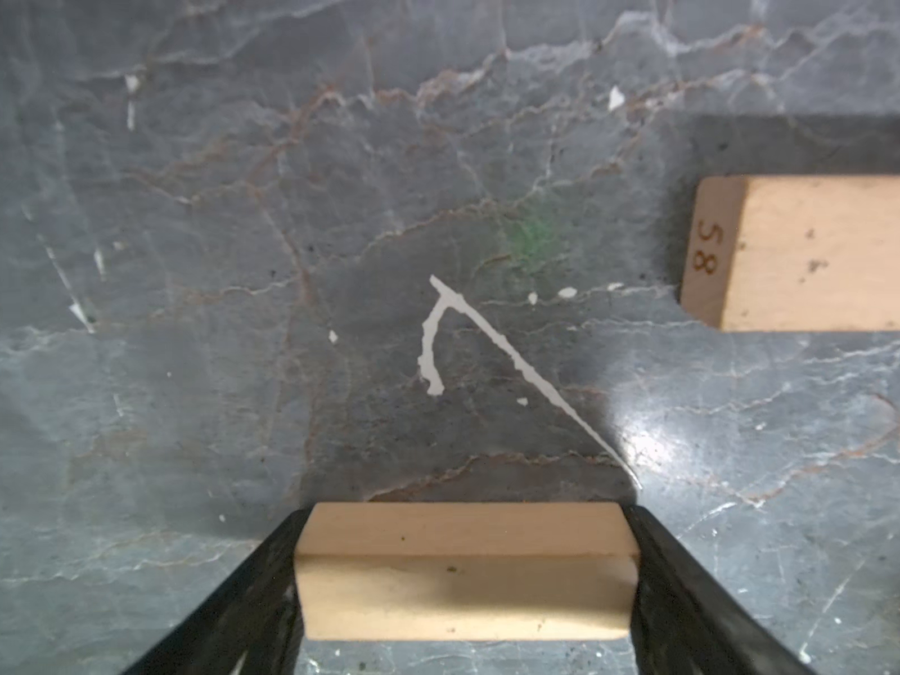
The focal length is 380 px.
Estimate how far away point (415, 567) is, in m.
0.08
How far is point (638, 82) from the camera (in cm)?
6.9
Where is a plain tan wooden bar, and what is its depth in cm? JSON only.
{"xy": [810, 251], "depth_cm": 6.4}
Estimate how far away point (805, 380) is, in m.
0.09
